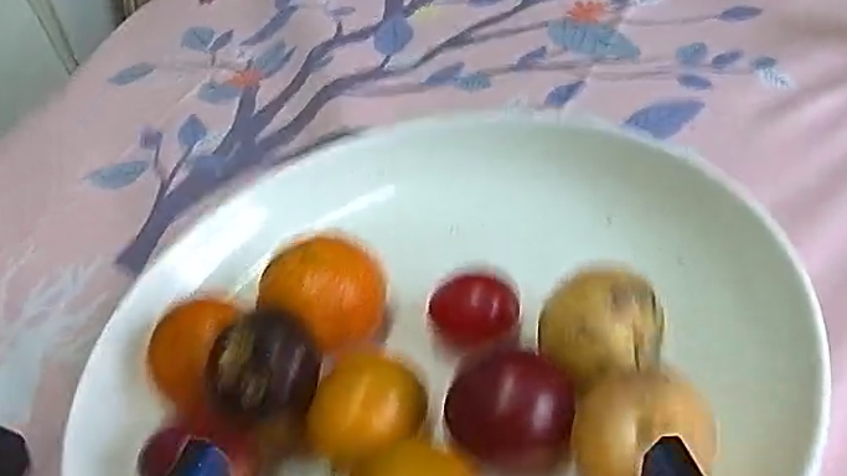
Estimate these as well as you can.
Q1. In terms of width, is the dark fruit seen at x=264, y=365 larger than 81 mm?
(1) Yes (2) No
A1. 2

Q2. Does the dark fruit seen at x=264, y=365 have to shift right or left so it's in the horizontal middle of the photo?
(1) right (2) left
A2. 1

